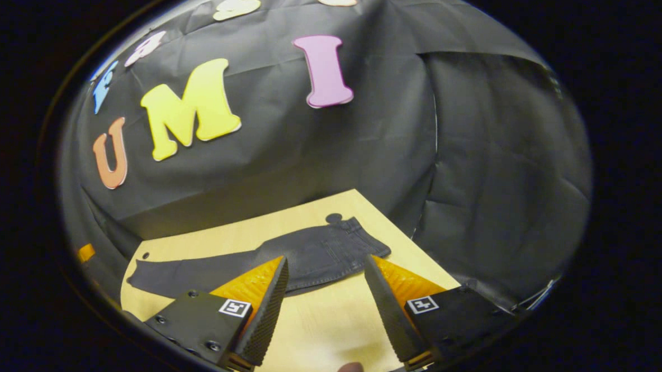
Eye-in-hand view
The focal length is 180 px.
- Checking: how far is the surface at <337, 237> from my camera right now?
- The camera is 444 millimetres from the surface at <337, 237>.
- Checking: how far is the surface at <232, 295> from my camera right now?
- The camera is 74 millimetres from the surface at <232, 295>.
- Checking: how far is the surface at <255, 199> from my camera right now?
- The camera is 585 millimetres from the surface at <255, 199>.
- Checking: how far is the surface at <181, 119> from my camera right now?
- The camera is 395 millimetres from the surface at <181, 119>.
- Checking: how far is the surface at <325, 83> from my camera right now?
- The camera is 487 millimetres from the surface at <325, 83>.
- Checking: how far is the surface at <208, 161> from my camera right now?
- The camera is 479 millimetres from the surface at <208, 161>.
